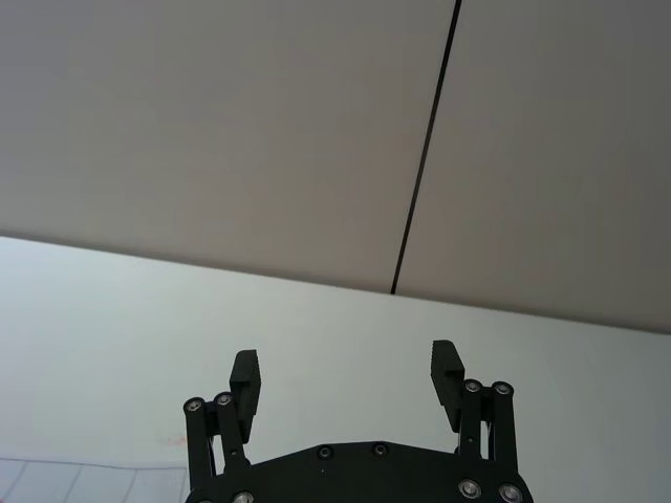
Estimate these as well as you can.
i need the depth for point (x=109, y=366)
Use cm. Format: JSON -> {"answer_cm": 31.6}
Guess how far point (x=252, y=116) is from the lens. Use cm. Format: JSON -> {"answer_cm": 37.8}
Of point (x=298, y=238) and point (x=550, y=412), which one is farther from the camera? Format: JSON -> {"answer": "point (x=298, y=238)"}
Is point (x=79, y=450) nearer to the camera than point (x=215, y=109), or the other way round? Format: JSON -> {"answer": "point (x=79, y=450)"}
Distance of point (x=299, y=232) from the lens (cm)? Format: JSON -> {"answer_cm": 43.0}
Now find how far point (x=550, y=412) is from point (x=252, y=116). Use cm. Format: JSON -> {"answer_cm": 36.4}
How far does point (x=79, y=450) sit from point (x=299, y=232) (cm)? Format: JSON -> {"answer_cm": 25.7}
